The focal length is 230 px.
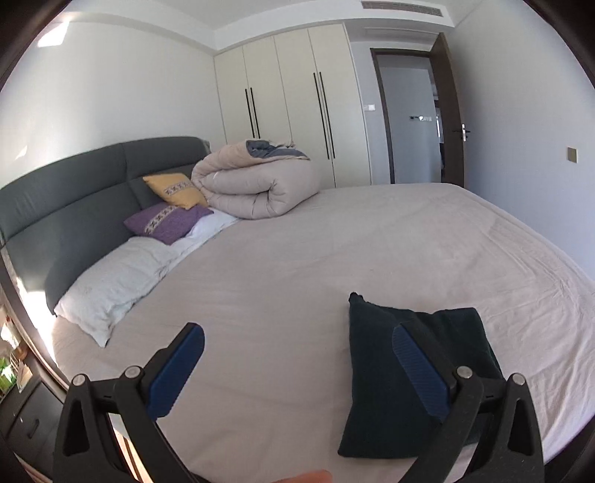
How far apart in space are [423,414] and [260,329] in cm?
36.9

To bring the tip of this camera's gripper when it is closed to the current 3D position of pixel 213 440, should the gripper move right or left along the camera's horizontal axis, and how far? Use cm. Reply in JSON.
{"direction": "left", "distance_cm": 12.8}

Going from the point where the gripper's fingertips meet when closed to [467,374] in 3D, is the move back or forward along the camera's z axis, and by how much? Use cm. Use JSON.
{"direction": "back", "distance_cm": 7.1}

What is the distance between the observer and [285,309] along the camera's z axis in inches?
20.96

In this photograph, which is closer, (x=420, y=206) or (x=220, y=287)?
(x=220, y=287)

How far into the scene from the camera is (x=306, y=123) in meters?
2.55

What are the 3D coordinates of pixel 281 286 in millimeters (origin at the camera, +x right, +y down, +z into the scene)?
(-43, 83, 630)

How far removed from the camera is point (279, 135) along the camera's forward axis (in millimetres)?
2747

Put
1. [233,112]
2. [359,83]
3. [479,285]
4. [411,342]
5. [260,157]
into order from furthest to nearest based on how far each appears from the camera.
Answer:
[233,112], [359,83], [260,157], [479,285], [411,342]

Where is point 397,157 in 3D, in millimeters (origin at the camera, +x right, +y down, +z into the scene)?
(1526, -1497, 2998)

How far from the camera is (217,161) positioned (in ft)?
4.91

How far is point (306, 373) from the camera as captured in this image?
358mm

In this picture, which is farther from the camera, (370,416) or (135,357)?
(135,357)

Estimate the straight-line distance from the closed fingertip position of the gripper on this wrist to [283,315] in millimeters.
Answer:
398

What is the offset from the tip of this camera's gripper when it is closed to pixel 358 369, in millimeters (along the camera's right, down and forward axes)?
(101, 148, 201)

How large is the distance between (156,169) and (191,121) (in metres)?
1.09

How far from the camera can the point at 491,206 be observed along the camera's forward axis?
33.72 inches

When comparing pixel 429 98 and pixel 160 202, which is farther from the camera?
pixel 429 98

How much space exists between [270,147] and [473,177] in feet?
6.61

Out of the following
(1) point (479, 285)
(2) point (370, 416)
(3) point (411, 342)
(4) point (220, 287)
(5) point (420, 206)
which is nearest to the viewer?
(3) point (411, 342)

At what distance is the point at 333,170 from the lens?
2694mm

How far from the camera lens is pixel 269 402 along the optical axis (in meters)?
0.31

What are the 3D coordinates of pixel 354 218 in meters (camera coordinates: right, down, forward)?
(0.266, -0.177, 1.026)

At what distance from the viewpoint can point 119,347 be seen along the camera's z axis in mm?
479

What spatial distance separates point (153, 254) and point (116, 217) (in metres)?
0.57

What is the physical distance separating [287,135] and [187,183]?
5.678 ft

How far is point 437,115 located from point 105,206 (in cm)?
450.0
